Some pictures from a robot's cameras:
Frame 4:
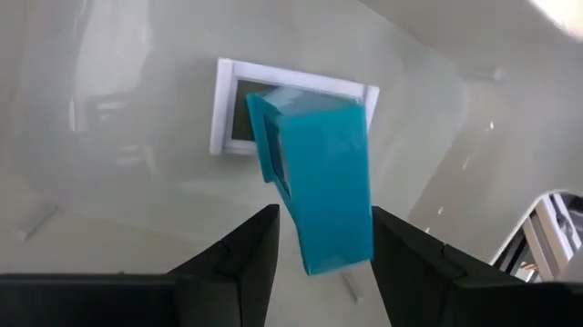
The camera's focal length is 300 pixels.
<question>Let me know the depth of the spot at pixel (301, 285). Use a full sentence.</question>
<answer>The spot at pixel (301, 285) is at a depth of 17 centimetres.</answer>
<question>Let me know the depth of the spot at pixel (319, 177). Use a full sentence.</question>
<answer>Judging by eye, the spot at pixel (319, 177) is 7 centimetres from the camera.</answer>
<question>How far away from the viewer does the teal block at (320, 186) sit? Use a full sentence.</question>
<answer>The camera is separated from the teal block at (320, 186) by 7 centimetres.</answer>
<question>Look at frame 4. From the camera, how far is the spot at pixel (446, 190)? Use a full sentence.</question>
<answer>From where the picture was taken, the spot at pixel (446, 190) is about 16 centimetres away.</answer>
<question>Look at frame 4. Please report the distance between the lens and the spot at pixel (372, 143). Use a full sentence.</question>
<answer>The camera sees the spot at pixel (372, 143) at a depth of 14 centimetres.</answer>
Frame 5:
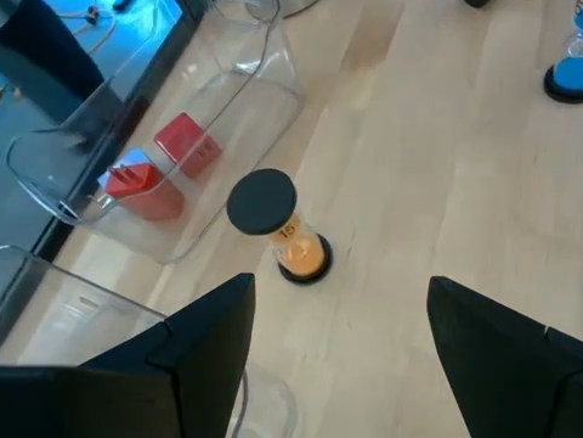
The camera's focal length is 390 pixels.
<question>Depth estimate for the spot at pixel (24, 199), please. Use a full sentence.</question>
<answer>In camera coordinates, the spot at pixel (24, 199) has a depth of 193 centimetres.</answer>
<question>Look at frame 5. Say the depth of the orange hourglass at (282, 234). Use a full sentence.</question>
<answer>The distance between the lens and the orange hourglass at (282, 234) is 25 centimetres.</answer>
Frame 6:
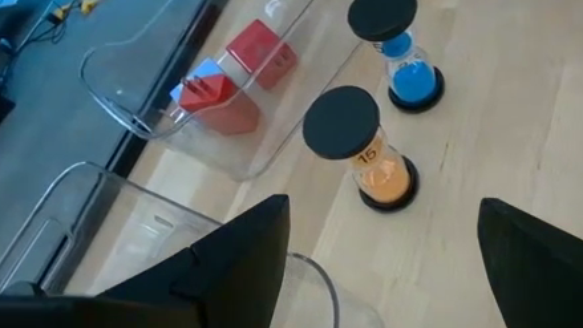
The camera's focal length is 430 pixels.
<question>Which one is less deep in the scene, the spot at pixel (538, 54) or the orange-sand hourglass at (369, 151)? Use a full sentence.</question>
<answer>In the comparison between the spot at pixel (538, 54) and the orange-sand hourglass at (369, 151), the closer to the camera is the orange-sand hourglass at (369, 151).</answer>
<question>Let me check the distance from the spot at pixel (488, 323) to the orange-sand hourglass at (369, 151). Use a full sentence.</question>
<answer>The segment joining the spot at pixel (488, 323) and the orange-sand hourglass at (369, 151) has a length of 13 centimetres.</answer>
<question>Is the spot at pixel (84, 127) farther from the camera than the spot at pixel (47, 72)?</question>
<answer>No.</answer>
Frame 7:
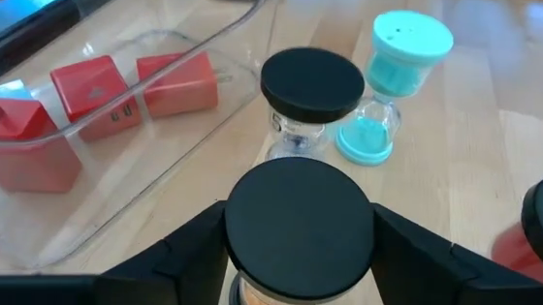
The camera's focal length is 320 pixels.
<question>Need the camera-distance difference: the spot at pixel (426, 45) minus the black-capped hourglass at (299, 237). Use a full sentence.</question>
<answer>The range offset of the spot at pixel (426, 45) beyond the black-capped hourglass at (299, 237) is 8 centimetres.</answer>
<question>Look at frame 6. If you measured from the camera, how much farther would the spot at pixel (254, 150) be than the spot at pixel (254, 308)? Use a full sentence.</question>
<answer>With the spot at pixel (254, 308) set to zero depth, the spot at pixel (254, 150) sits at 32 centimetres.</answer>
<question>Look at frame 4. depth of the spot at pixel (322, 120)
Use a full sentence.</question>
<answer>The distance between the lens and the spot at pixel (322, 120) is 6 centimetres.</answer>
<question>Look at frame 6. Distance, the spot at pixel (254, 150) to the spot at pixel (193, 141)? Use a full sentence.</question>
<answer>distance from the spot at pixel (254, 150) to the spot at pixel (193, 141) is roughly 8 centimetres</answer>
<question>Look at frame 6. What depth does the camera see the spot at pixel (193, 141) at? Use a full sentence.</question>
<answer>The spot at pixel (193, 141) has a depth from the camera of 45 centimetres.</answer>
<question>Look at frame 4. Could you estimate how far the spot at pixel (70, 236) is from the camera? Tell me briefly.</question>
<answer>The spot at pixel (70, 236) sits 12 centimetres from the camera.</answer>
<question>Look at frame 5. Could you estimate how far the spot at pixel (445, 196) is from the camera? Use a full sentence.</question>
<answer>The estimated depth of the spot at pixel (445, 196) from the camera is 32 centimetres.</answer>
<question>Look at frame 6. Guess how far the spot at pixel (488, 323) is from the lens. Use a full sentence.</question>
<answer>The camera is separated from the spot at pixel (488, 323) by 25 centimetres.</answer>
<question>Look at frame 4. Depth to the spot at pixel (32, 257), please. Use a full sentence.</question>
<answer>The camera sees the spot at pixel (32, 257) at a depth of 12 centimetres.</answer>
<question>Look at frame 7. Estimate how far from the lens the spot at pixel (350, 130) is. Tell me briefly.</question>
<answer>The spot at pixel (350, 130) sits 24 centimetres from the camera.</answer>
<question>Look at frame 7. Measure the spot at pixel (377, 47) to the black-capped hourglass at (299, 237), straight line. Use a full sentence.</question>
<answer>Taking depth into account, the spot at pixel (377, 47) and the black-capped hourglass at (299, 237) are 13 centimetres apart.</answer>
